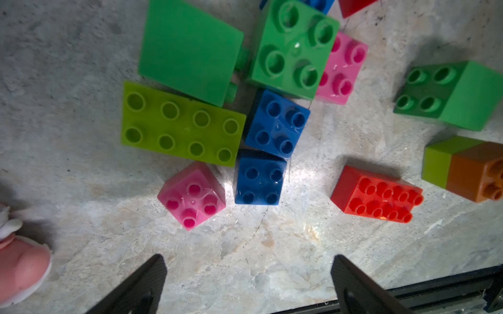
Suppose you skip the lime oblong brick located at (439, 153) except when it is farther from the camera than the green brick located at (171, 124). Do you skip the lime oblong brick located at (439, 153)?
no
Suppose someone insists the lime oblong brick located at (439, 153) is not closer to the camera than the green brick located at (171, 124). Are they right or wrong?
right
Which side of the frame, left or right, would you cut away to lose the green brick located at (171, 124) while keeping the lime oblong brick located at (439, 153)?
left
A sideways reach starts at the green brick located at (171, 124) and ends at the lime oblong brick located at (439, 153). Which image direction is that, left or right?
right
